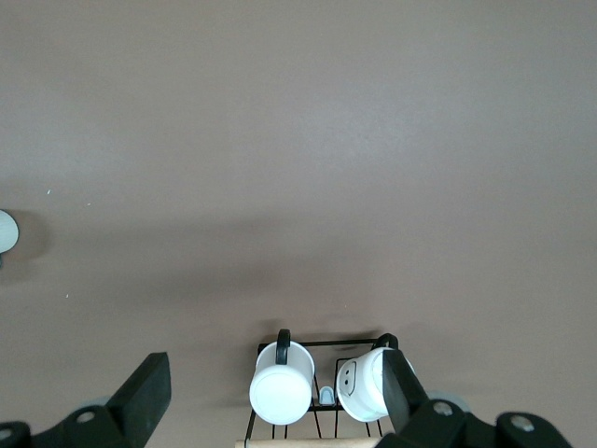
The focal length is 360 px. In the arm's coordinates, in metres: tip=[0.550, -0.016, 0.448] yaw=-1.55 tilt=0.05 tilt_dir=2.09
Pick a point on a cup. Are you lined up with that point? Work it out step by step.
Cup: at (281, 396)
Where the gripper would land: (303, 223)
Offset right in the image: about -0.027 m
Offset up in the image: about -0.212 m
Image right, in the arm's axes = (cos(yaw), sin(yaw)) = (cos(-1.55), sin(-1.55)) = (0.021, -1.000)
Image up, in the arm's axes = (-sin(yaw), cos(yaw)) = (1.000, 0.021)
Move = offset right * image right + offset up * image up = -0.027 * (0.021, -1.000) + (-0.212) * (1.000, 0.021) = (-0.213, 0.023) m
Target = tip + move = (0.550, -0.016) + (-0.213, 0.023) = (0.337, 0.007) m
Distance to move = sqrt((-0.213)^2 + 0.023^2) = 0.214 m
Lined up (within 0.02 m)? 0.214 >= 0.02, so no
